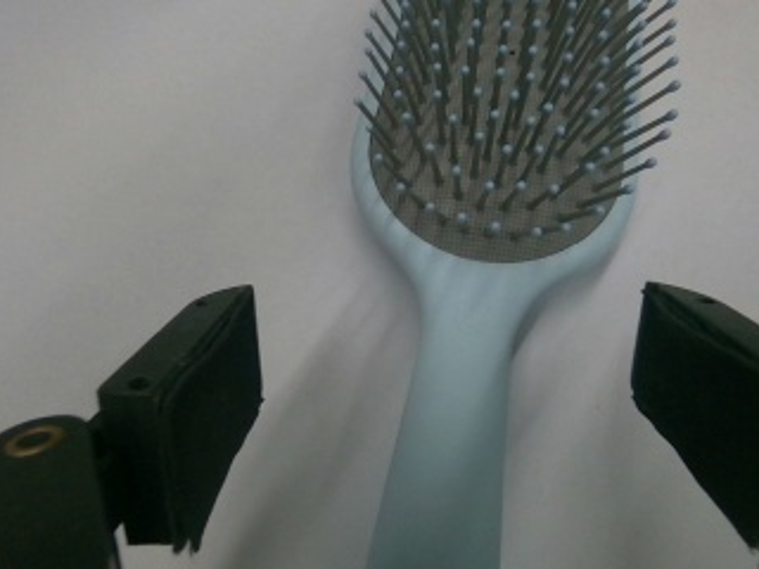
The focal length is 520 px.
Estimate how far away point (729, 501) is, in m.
0.073
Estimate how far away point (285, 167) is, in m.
0.146
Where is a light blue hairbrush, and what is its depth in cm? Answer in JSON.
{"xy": [499, 145], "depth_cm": 9.8}
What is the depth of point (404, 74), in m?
0.097
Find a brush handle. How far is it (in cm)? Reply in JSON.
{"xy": [439, 506], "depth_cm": 9.8}
